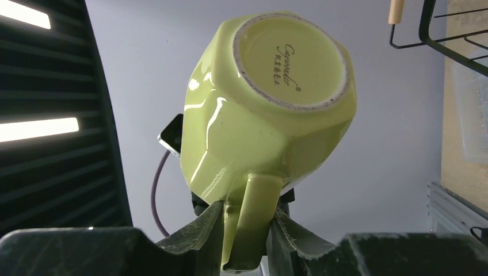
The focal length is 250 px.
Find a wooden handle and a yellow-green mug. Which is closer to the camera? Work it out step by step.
Wooden handle: pixel (397, 11), depth ≈ 39.1 cm
Yellow-green mug: pixel (270, 102), depth ≈ 8.9 cm
Depths: 8.9 < 39.1
Answer: yellow-green mug
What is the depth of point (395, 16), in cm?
39.6
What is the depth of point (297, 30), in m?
0.104
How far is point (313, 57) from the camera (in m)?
0.101
